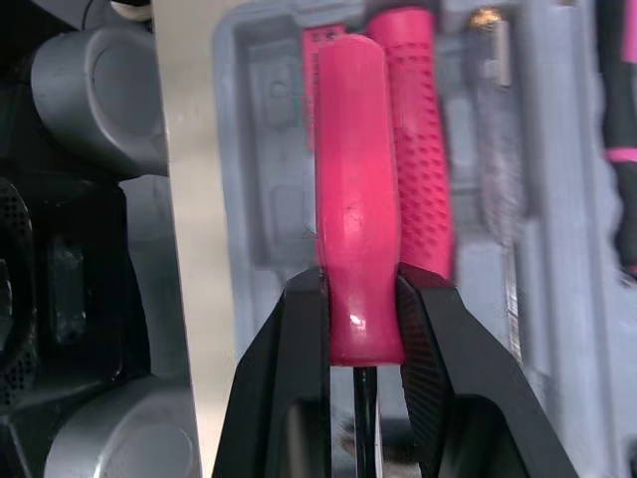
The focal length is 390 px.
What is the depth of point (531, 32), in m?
0.137
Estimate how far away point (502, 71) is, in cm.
14.2
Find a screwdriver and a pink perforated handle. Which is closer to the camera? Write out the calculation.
Screwdriver: at (488, 54), depth ≈ 14.3 cm
Pink perforated handle: at (356, 191), depth ≈ 9.0 cm
Comparison: 9.0 < 14.3
Closer to the camera: pink perforated handle
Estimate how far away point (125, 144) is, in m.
0.254
